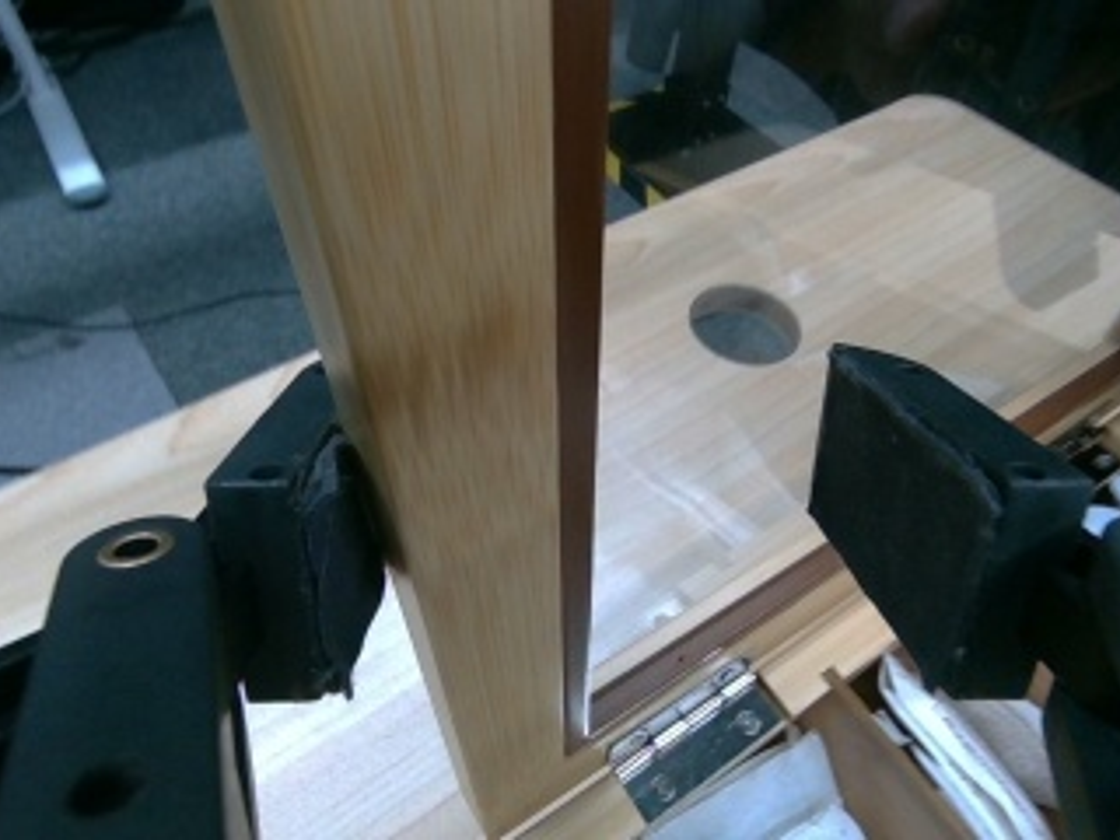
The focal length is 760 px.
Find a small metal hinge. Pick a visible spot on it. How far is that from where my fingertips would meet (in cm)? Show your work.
Where the fingertips would meet: pixel (624, 434), depth ~ 11.2 cm
Small metal hinge: pixel (712, 726), depth ~ 16.0 cm
Forward = object depth - fingertip depth = 16.0 - 11.2 = 4.8 cm
Right of the fingertips ~ 2.3 cm
Down from the fingertips ~ 6.2 cm
Total distance = sqrt(forward**2 + right**2 + down**2) = sqrt(4.8**2 + 2.3**2 + 6.2**2) = 8.2 cm
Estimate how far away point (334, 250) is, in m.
0.061
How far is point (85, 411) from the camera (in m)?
1.090
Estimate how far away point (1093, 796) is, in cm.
6.0
